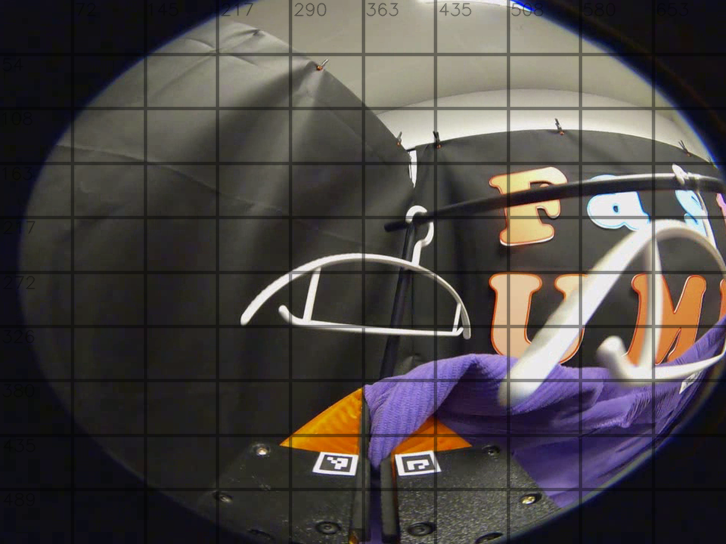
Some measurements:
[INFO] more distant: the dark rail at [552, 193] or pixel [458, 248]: Pixel [458, 248]
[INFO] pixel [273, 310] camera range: 16 inches
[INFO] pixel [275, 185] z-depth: 16 inches
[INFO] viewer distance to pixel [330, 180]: 21 inches
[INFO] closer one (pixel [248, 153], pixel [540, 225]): Pixel [248, 153]
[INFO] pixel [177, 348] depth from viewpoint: 10 inches
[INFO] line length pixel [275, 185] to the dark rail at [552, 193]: 17 inches
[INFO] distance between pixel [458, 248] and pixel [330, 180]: 19 inches
